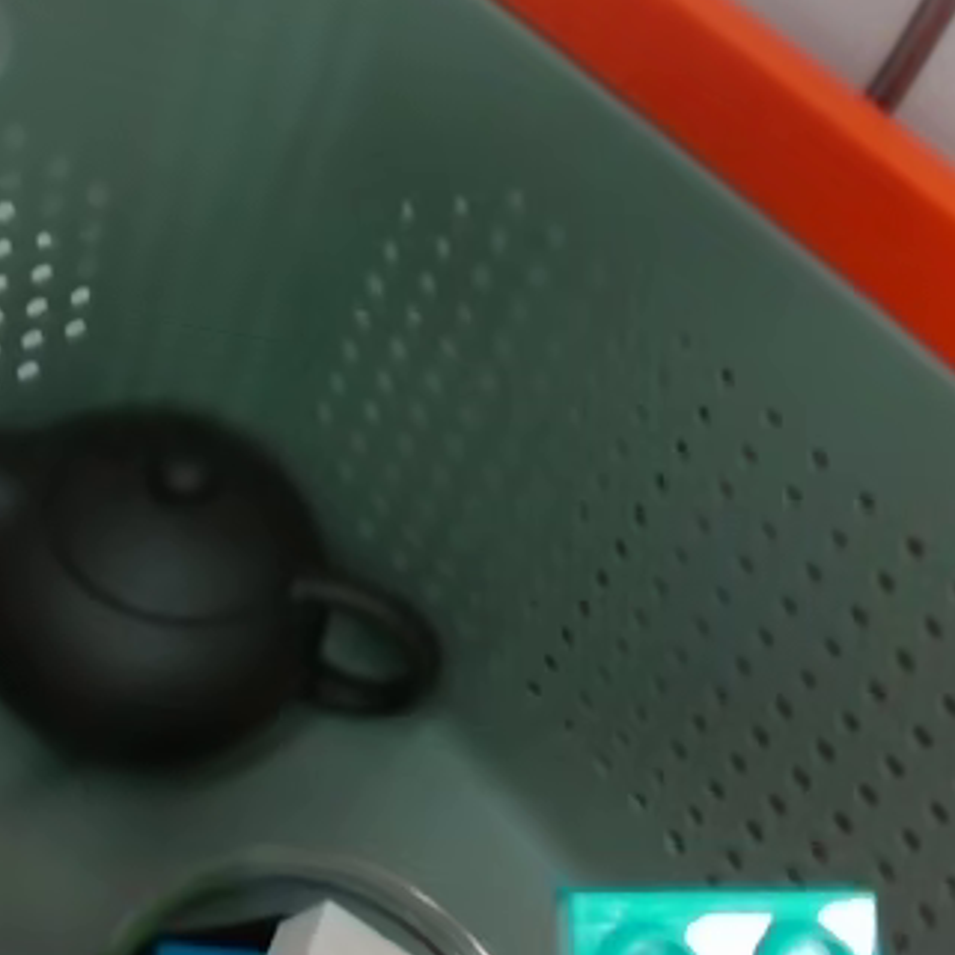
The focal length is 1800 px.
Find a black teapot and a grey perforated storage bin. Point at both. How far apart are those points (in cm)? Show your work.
Black teapot: pixel (147, 587), depth ≈ 36.5 cm
Grey perforated storage bin: pixel (313, 132), depth ≈ 36.4 cm
Difference in the image plane ≈ 9.8 cm
Depth difference = 36.5 - 36.4 = 0.1 cm
Distance = √(difference in the image plane² + depth difference²) = √(9.8² + 0.1²) = 9.8 cm
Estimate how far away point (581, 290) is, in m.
0.331
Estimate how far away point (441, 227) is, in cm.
35.3
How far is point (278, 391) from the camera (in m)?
0.409
